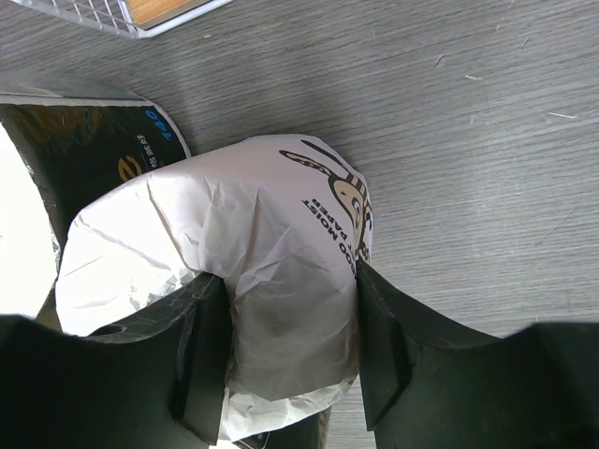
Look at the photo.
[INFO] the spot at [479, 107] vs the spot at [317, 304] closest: the spot at [317, 304]
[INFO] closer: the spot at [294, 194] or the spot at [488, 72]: the spot at [294, 194]
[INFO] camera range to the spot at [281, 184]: 11.5 cm
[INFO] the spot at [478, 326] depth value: 21.8 cm
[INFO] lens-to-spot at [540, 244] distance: 19.8 cm
